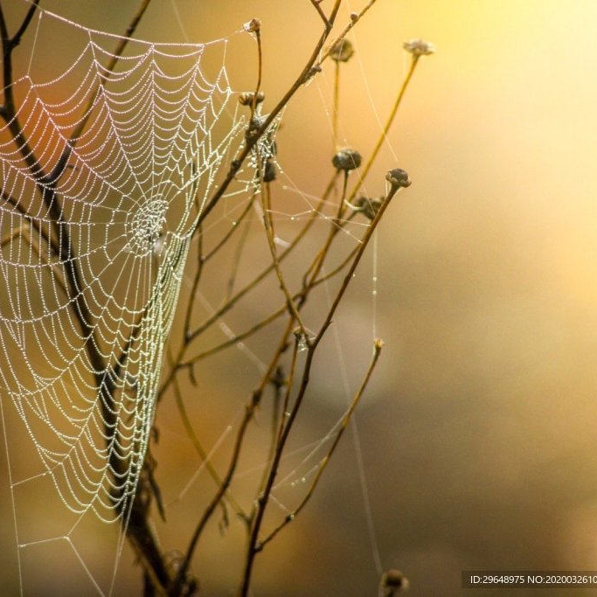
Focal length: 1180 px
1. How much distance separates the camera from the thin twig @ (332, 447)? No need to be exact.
About 53 cm
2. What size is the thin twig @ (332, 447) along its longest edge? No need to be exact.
About 11 cm
